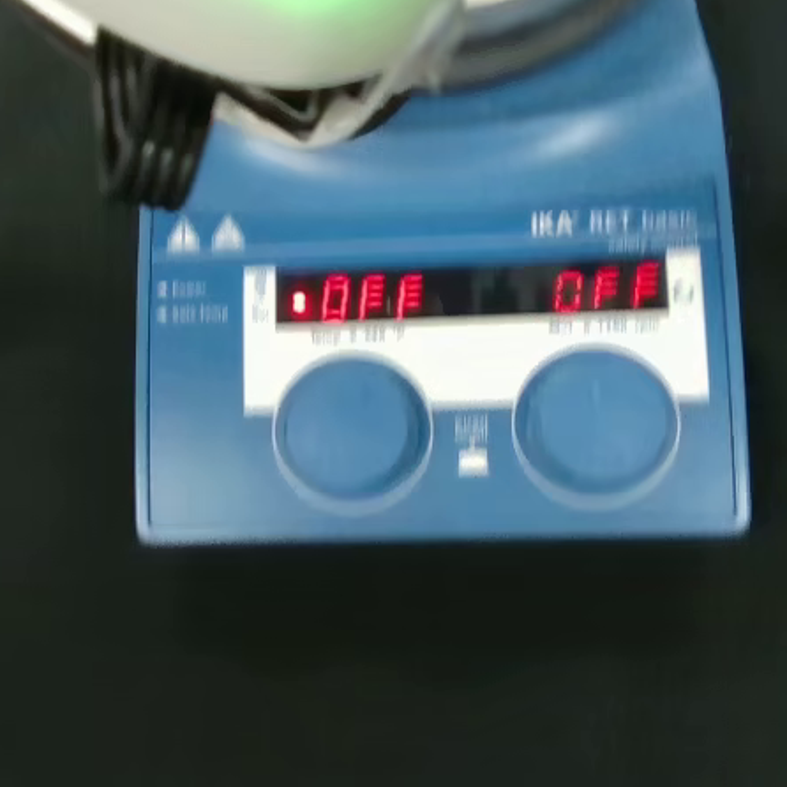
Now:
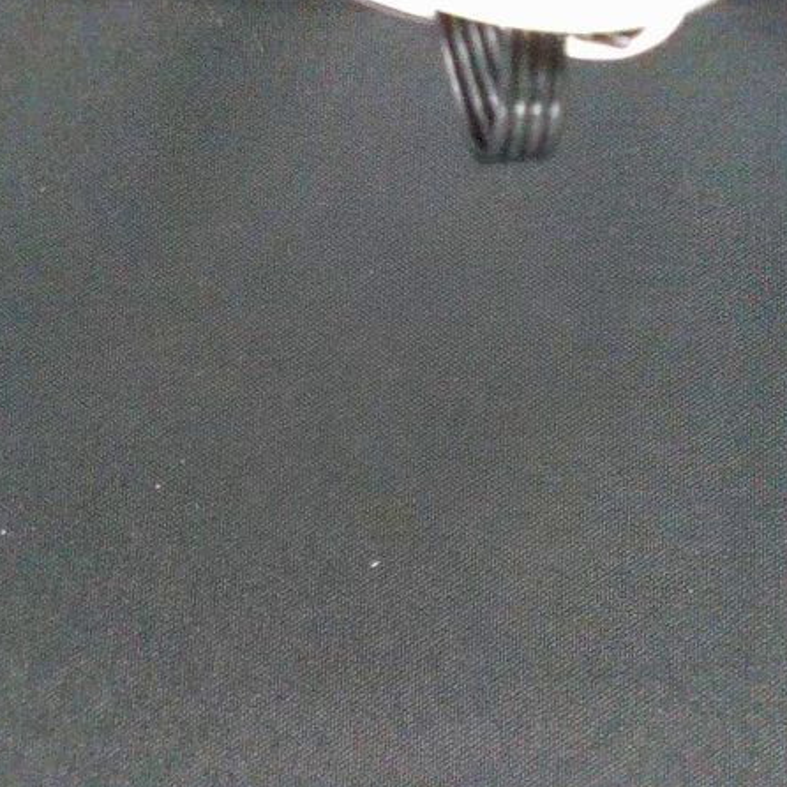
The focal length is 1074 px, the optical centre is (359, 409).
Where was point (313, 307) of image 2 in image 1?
out of view
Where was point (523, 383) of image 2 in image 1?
out of view
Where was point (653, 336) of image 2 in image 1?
out of view
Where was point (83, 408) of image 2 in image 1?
out of view
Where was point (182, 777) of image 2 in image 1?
out of view
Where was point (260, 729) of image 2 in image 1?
out of view
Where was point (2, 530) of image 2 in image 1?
out of view
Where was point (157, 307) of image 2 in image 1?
out of view
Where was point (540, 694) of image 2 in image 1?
out of view
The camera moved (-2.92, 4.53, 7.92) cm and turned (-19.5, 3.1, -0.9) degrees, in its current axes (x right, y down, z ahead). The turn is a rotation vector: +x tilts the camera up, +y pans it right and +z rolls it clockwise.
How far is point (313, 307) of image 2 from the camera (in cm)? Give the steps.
Match in image 1: out of view, so can't triangulate
Depth ~ 21.0 cm
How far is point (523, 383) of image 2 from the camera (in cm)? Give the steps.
Match in image 1: out of view, so can't triangulate
Depth ~ 20.8 cm
